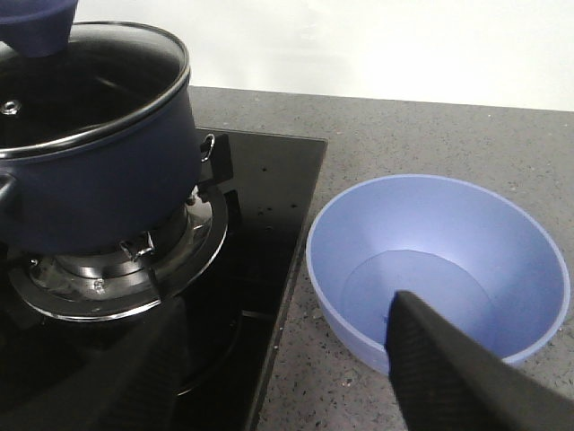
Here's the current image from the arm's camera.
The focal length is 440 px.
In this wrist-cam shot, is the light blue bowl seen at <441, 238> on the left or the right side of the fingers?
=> Right.
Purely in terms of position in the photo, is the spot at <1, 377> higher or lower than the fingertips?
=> Lower.
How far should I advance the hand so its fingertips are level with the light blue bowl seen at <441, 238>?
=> 20.5 centimeters.
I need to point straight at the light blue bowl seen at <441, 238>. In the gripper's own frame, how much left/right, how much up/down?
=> Right 11.7 centimeters; down 7.0 centimeters.
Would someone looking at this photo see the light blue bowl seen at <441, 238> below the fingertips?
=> No.
